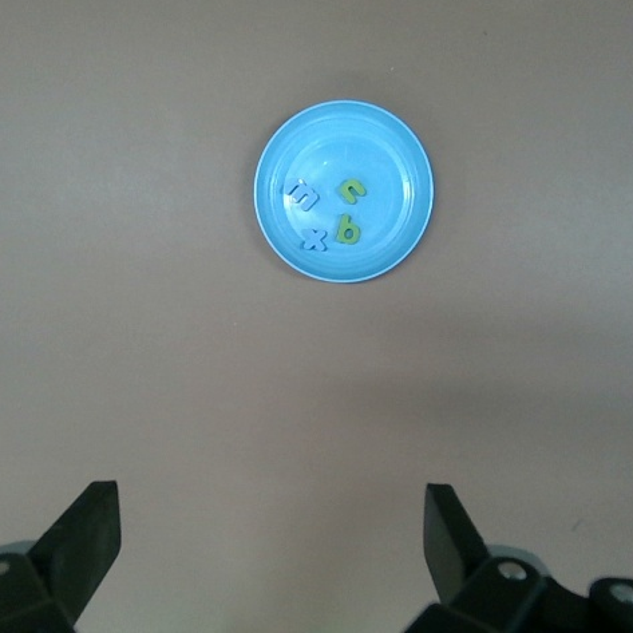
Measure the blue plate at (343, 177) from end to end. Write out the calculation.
Actual size ~ 20.0 cm
Opposite edges: (343, 101), (343, 281)
Size in the image = 281 - 101 = 180 px
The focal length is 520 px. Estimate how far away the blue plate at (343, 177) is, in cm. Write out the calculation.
Distance from the camera = focal length * actual size / size in the image = 520 * 20.0 / 180 = 57.8 cm
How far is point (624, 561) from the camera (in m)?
0.656
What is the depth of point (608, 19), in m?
0.573
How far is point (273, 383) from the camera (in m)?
0.633
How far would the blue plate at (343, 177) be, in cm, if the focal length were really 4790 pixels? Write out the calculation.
Distance from the camera = focal length * actual size / size in the image = 4790 * 20.0 / 180 = 532.2 cm
